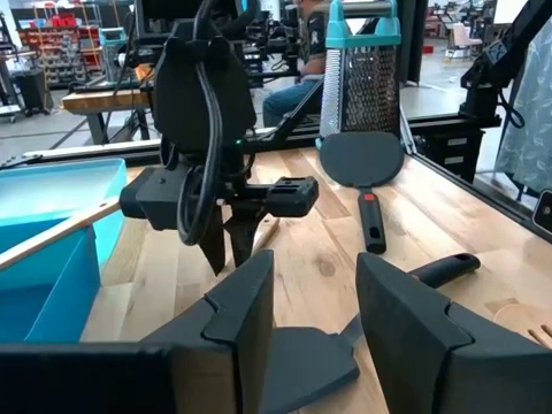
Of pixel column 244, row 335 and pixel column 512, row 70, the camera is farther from pixel column 512, row 70.
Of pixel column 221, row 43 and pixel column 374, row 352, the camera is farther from pixel column 221, row 43.
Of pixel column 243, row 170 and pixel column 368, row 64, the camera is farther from pixel column 368, row 64.
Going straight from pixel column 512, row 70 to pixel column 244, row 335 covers 92.6 cm.
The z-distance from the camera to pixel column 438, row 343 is 6.0 cm.
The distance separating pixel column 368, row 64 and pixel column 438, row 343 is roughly 62.8 cm.
